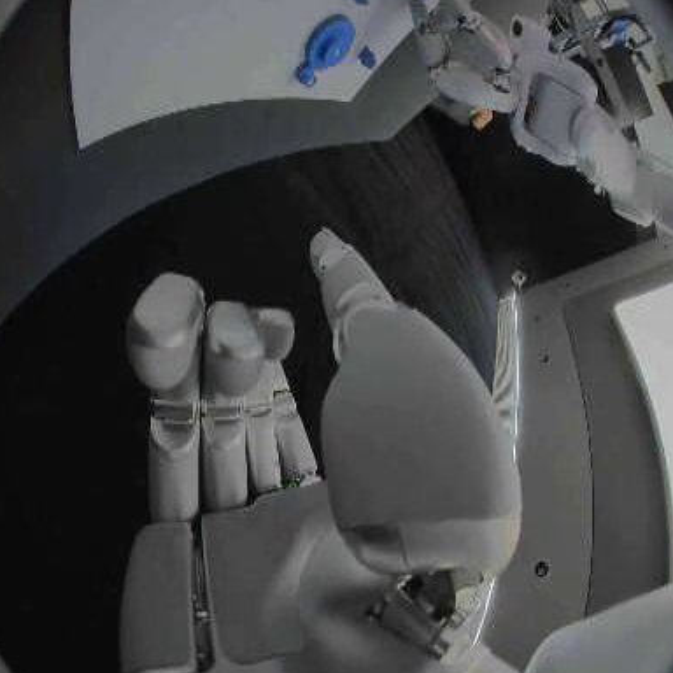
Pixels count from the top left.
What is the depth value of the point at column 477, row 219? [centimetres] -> roughly 235.0 centimetres
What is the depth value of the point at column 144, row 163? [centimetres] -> roughly 16.3 centimetres
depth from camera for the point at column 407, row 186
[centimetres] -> roughly 139.7 centimetres
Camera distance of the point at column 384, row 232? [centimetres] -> roughly 115.9 centimetres
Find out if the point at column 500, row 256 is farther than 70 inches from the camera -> yes
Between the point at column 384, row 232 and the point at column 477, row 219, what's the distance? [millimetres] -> roughly 1939 millimetres
